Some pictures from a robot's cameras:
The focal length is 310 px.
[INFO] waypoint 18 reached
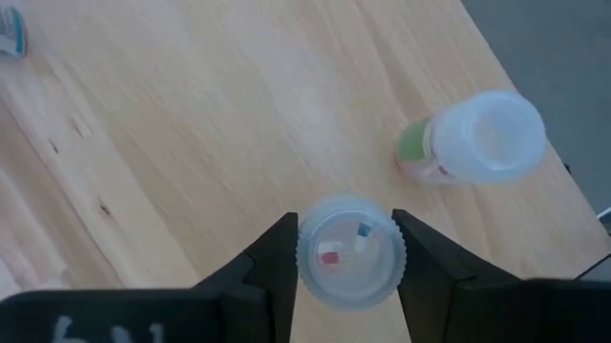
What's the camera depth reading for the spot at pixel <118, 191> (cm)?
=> 29.5 cm.
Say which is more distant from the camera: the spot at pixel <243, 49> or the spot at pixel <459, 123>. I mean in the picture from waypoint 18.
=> The spot at pixel <243, 49>.
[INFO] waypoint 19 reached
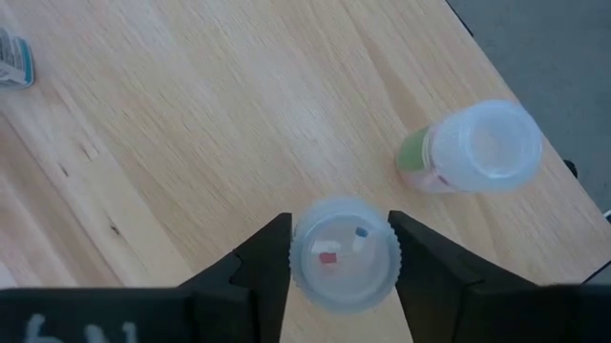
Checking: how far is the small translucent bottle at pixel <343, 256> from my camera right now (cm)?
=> 9.0 cm.
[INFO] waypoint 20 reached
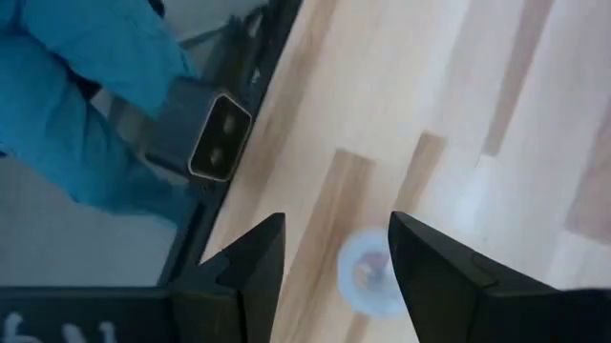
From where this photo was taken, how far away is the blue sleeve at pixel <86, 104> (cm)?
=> 56.7 cm.
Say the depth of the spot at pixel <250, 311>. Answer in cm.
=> 6.4 cm.
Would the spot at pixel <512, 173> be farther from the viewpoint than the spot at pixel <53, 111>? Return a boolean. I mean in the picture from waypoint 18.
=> False
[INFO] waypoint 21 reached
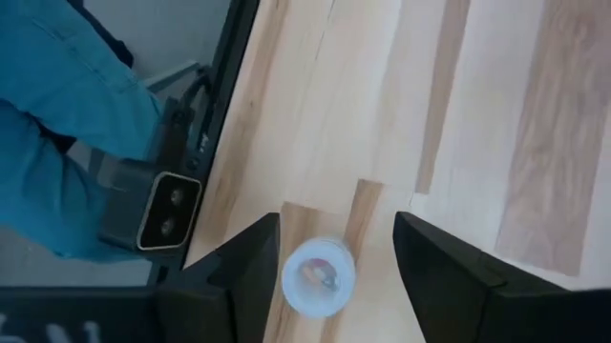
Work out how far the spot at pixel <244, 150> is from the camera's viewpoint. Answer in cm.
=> 21.0 cm.
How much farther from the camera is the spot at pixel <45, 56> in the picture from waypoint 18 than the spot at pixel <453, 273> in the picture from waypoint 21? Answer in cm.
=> 22.7 cm.
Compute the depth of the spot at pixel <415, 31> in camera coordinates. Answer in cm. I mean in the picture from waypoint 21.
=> 20.5 cm.
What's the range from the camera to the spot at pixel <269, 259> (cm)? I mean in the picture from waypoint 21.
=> 8.4 cm.
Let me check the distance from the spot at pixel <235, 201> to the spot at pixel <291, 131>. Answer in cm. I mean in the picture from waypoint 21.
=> 5.9 cm.
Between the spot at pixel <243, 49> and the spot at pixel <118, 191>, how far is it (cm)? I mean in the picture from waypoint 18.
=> 21.6 cm.
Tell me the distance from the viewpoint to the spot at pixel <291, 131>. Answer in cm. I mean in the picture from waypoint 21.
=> 20.7 cm.
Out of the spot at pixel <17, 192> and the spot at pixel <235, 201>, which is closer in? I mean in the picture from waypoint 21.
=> The spot at pixel <235, 201>.
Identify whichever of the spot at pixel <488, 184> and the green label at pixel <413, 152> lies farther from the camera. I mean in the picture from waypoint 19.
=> The green label at pixel <413, 152>.
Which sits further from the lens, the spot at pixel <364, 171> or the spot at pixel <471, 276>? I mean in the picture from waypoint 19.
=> The spot at pixel <364, 171>.
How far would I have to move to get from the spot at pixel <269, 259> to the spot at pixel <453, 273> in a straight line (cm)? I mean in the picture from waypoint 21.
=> 4.6 cm.
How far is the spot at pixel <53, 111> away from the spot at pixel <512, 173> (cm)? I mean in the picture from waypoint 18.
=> 37.2 cm.
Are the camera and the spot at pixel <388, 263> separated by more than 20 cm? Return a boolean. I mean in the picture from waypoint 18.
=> False
